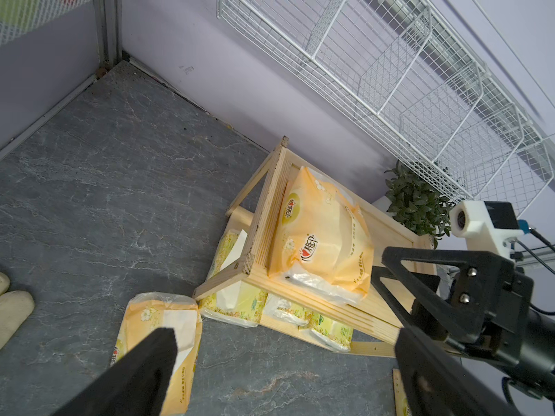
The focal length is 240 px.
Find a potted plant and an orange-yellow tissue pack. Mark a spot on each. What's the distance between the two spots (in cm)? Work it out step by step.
Potted plant: pixel (419, 207), depth ≈ 50.4 cm
Orange-yellow tissue pack: pixel (324, 249), depth ≈ 22.8 cm
Offset in the image plane ≈ 25.8 cm
Depth offset = 50.4 - 22.8 = 27.6 cm
Straight-line distance = sqrt(offset in the image plane^2 + depth offset^2) = sqrt(25.8^2 + 27.6^2) = 37.8 cm
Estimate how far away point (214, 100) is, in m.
0.557
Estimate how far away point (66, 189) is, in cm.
36.3
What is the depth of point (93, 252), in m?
0.352
